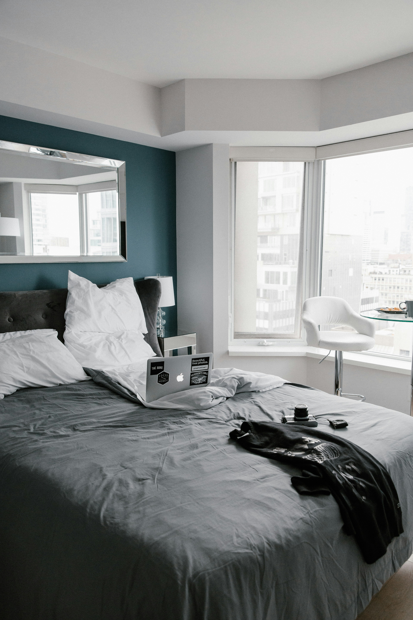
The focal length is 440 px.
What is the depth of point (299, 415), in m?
2.129
